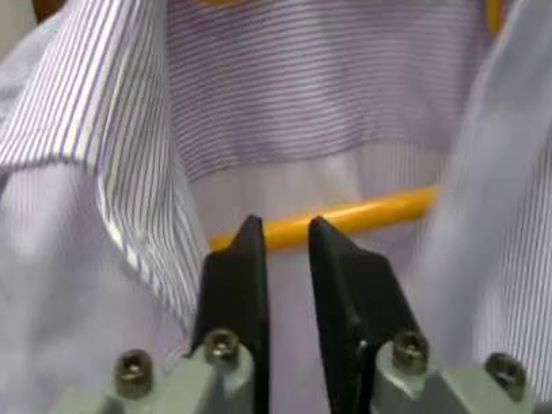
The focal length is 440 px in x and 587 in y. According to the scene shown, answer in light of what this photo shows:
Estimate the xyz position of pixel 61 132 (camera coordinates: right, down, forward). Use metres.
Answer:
(-0.063, -0.017, 0.128)

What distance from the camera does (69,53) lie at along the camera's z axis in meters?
0.14

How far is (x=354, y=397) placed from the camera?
101 millimetres

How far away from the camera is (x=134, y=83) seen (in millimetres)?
140

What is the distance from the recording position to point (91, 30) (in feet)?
0.45

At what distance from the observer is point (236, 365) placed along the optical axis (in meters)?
0.09

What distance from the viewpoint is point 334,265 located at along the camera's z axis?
4.79 inches

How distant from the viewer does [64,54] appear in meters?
0.14

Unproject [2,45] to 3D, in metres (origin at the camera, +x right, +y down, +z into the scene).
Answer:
(-0.379, -0.167, 0.597)

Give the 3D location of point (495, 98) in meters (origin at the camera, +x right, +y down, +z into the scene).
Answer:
(0.079, -0.029, 0.166)

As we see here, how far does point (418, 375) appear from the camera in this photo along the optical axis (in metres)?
0.09

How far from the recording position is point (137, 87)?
141 millimetres
